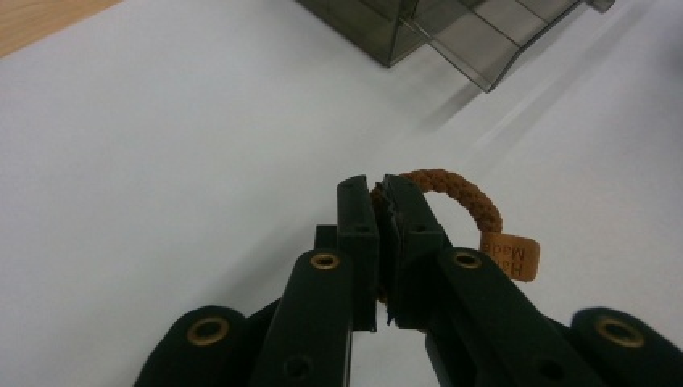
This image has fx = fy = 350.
As for pixel [625, 153] and pixel [571, 310], the farther away is pixel [625, 153].
The range from the camera to pixel [649, 241] is 0.193 m.
Pixel [625, 153] lies at a distance from pixel [318, 157] of about 0.194 m.
Of pixel [318, 157] and pixel [102, 308], the lower depth value goes to pixel [102, 308].
